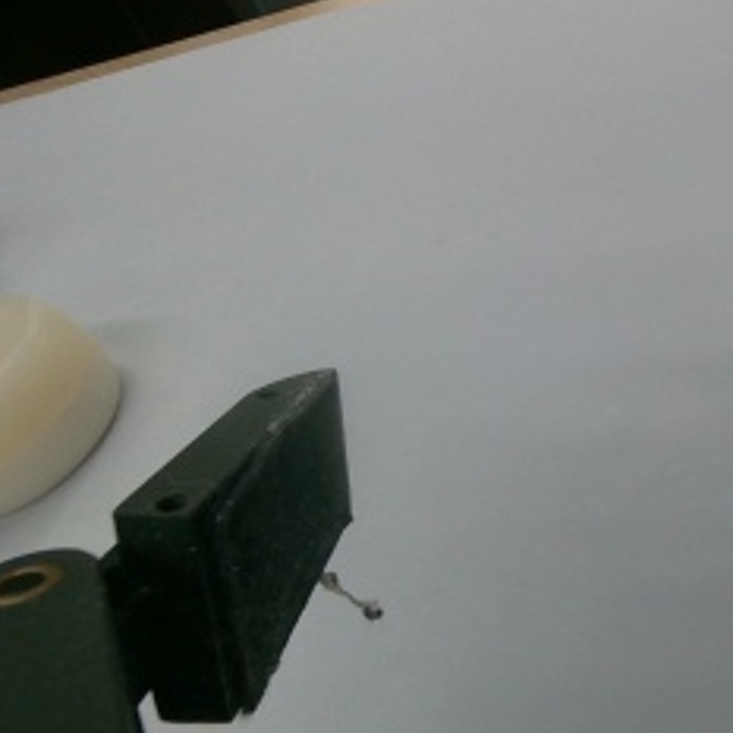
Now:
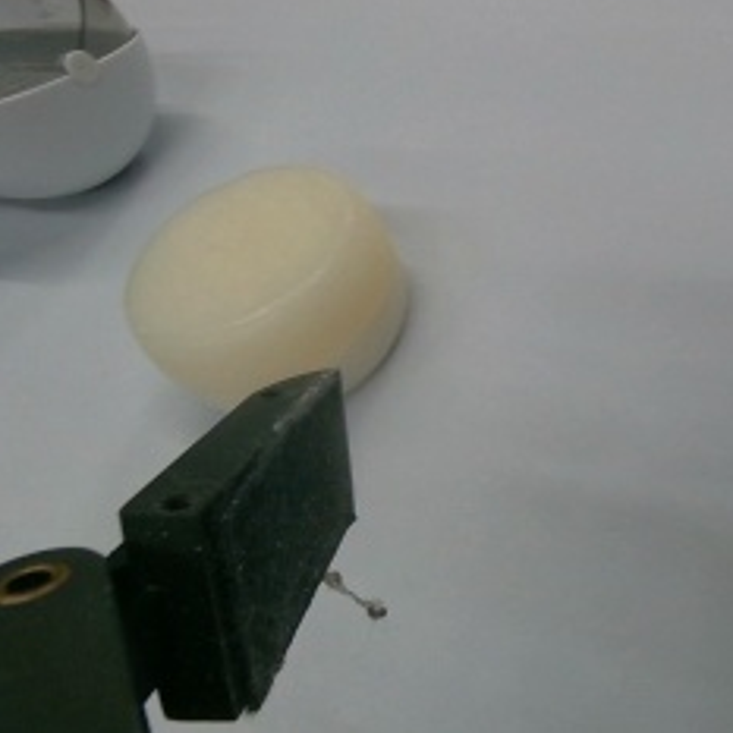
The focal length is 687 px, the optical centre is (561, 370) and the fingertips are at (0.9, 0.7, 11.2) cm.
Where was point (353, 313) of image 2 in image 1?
[41, 410]
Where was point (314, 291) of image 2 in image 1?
out of view
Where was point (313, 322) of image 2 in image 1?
out of view
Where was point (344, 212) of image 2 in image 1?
[30, 327]
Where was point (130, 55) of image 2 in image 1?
out of view
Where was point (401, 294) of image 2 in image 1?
[111, 389]
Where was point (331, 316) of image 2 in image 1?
[15, 415]
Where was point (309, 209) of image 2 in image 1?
out of view
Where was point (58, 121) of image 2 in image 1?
out of view
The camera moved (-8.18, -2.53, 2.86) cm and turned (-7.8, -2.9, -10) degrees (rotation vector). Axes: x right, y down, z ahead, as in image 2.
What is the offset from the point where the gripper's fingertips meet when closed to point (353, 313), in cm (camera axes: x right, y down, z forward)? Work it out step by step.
Same point in image 1: (41, 410)
Lens distortion: small
Corrected for the turn = (41, 410) rotated by (7.8, 2.9, 10) degrees = (98, 231)
Shift in x = 98 - 353 = -255 px
Pixels from centre = 98 - 561 = -463 px
Depth = (focal length × move right - pixels from centre × move ahead) / shift = (687 × (-8.18) - (-463) × 2.86) / (-255) = (-5619.66 - (-1324.18)) / (-255) = -4295.48 / (-255) = 16.8 cm
Right of the camera = (x - centre x) × depth / focal length = (353 - 561) × 16.8 / 687 = -5.1 cm
Down from the camera = (y - centre y) × depth / focal length = (313 - 370) × 16.8 / 687 = -1.4 cm
Offset = (right, down, depth) - fingertips = (-5.1, -1.4, 16.8) - (0.9, 0.7, 11.2) = (-6.0, -2.1, 5.6) cm
Would the fingertips close on that exact spot? no
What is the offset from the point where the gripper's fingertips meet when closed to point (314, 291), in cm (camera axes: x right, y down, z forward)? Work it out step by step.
Same point in image 1: out of view, so can't triangulate
Depth ≈ 15.8 cm
Right of the camera = (x - centre x) × depth / focal length = (314 - 561) × 15.8 / 687 = -5.7 cm
Down from the camera = (y - centre y) × depth / focal length = (291 - 370) × 15.8 / 687 = -1.8 cm
Offset = (right, down, depth) - fingertips = (-5.7, -1.8, 15.8) - (0.9, 0.7, 11.2) = (-6.6, -2.5, 4.6) cm
Would the fingertips close on that exact spot? no
